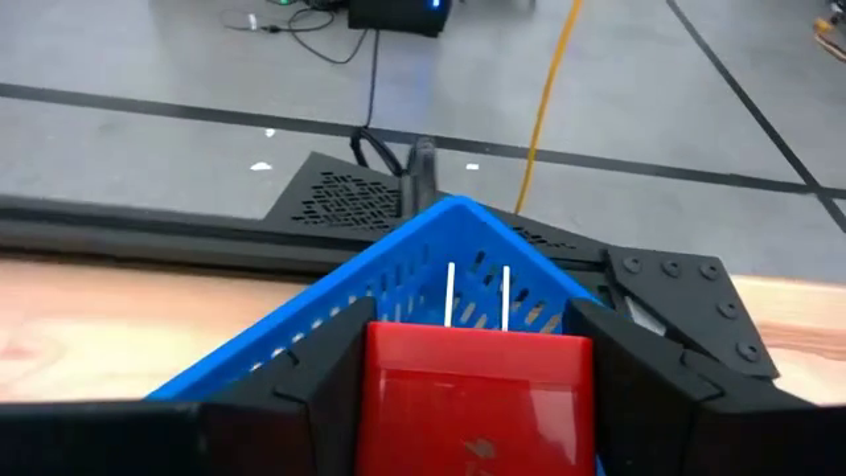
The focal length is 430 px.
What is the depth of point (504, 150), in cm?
153.1
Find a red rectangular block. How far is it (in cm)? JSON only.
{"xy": [477, 396], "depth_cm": 7.7}
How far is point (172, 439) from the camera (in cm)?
3.5
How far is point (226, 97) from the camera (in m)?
1.469
